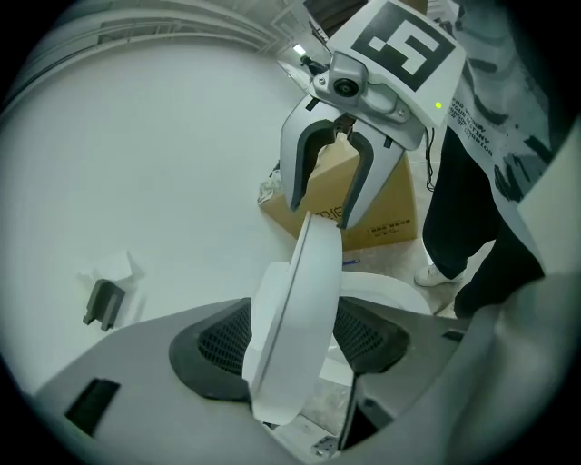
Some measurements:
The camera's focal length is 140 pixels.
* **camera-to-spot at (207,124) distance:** 68.0 centimeters
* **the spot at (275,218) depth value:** 94.8 centimeters
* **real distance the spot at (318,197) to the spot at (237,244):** 50.1 centimeters
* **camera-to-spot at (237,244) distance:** 72.0 centimeters
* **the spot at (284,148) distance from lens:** 12.1 centimeters
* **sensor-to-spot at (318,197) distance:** 69.1 centimeters
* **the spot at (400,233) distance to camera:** 72.6 centimeters
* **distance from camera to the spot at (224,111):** 79.4 centimeters
